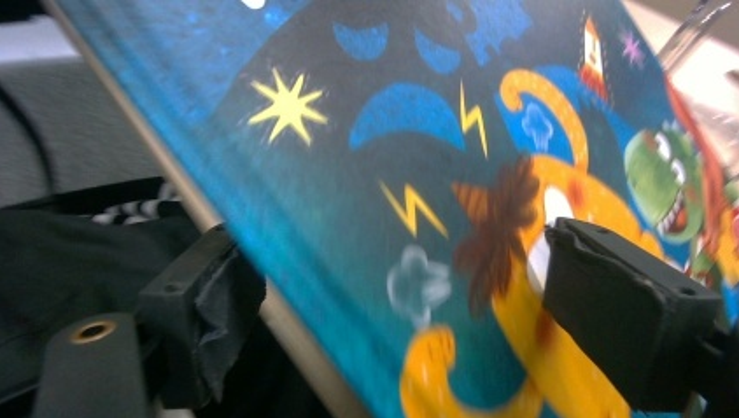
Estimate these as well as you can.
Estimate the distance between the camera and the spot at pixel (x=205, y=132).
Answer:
Roughly 8.0 cm from the viewpoint.
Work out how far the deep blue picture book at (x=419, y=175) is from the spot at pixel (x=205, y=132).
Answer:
Estimated: 6.2 cm.
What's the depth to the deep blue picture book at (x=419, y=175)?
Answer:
About 11.7 cm from the camera.
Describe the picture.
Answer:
A gripper's two dark fingers are at a blue children's book whose cover shows cartoon monsters, a yellow star and lightning bolts, with dark material and a grey surface beside it.
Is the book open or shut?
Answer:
The book is shut, with its illustrated cover showing.
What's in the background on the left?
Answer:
There is a grey surface with dark, fabric-like material and a thin black cable.
